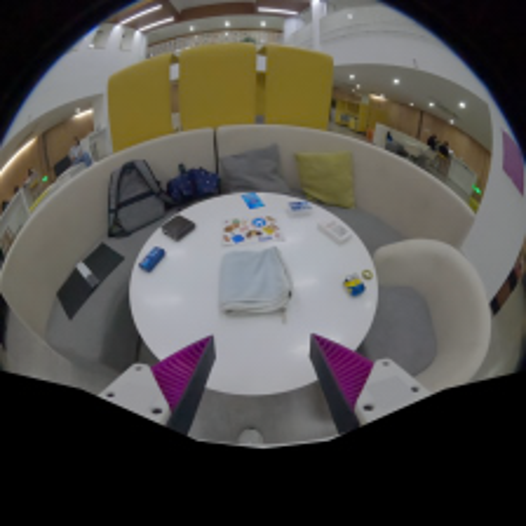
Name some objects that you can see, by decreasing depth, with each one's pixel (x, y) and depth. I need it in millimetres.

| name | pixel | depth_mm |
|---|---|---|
| white chair | [414, 151] | 4118 |
| yellow-green pillow | [325, 177] | 1292 |
| dark blue bag | [191, 184] | 1247 |
| gray backpack | [137, 198] | 1095 |
| blue packet | [252, 200] | 885 |
| white box | [301, 207] | 801 |
| sticker sheet | [259, 228] | 751 |
| white box | [336, 231] | 724 |
| black wallet | [177, 228] | 711 |
| folded light gray cloth | [250, 280] | 564 |
| blue and yellow object | [353, 285] | 552 |

